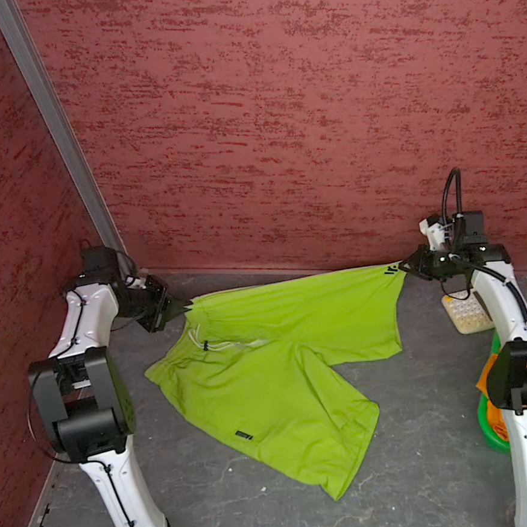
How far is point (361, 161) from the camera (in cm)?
101.0
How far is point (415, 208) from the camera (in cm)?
110.5
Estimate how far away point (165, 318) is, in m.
0.879
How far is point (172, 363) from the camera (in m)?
1.017
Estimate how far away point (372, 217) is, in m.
1.136
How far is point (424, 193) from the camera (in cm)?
108.2
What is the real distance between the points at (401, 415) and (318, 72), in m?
0.734
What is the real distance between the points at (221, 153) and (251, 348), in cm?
45.8
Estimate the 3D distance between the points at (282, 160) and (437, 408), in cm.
66.5
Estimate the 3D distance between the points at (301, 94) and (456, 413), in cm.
75.5
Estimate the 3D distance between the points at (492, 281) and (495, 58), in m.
0.443
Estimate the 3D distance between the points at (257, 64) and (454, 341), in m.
0.770
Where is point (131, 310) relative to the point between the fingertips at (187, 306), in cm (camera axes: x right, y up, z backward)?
-6.8, -1.1, 13.1
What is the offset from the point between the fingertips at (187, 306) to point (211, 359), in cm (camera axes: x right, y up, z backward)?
3.5, -12.4, -7.4
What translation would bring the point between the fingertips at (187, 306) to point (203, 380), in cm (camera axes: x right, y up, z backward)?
2.9, -16.6, -2.2
